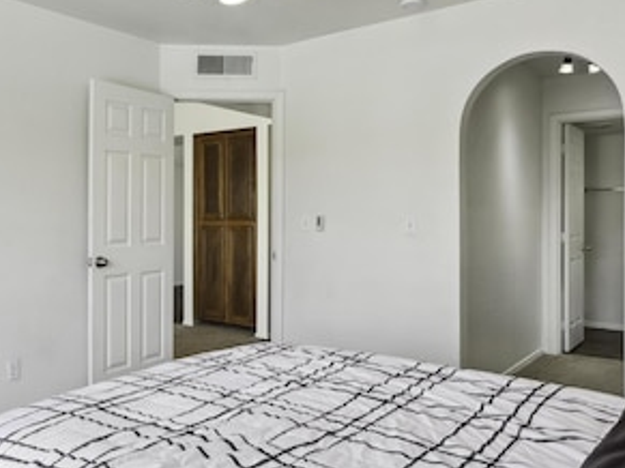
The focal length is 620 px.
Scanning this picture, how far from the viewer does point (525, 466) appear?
1.56 meters

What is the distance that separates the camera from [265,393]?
199cm

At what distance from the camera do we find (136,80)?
4096mm

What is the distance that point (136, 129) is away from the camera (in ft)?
12.9

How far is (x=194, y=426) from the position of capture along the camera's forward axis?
164 cm

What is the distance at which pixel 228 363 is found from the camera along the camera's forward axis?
2.32 metres

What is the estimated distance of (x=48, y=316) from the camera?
3487mm

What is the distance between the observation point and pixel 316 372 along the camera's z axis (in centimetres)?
230

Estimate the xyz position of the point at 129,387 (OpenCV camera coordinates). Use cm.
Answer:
(-60, 50, 195)

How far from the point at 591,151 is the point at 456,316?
13.4 ft

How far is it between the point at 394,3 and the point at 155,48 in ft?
5.26

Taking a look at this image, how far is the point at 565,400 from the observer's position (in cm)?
209

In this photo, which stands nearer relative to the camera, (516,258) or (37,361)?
(37,361)

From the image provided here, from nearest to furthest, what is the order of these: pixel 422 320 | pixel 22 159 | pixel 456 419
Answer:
pixel 456 419, pixel 22 159, pixel 422 320

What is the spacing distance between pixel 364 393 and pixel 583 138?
17.1 feet

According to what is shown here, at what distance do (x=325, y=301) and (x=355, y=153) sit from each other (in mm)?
1007

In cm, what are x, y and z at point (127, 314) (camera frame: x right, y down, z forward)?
(-120, 52, 389)

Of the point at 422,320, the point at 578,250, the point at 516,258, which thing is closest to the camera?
the point at 422,320

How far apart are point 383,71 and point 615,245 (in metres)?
4.09

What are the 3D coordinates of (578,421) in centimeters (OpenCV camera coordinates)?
(71, 53, 189)

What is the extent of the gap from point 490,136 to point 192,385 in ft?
11.0

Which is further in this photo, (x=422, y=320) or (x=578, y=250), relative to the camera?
(x=578, y=250)

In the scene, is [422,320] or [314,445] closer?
[314,445]
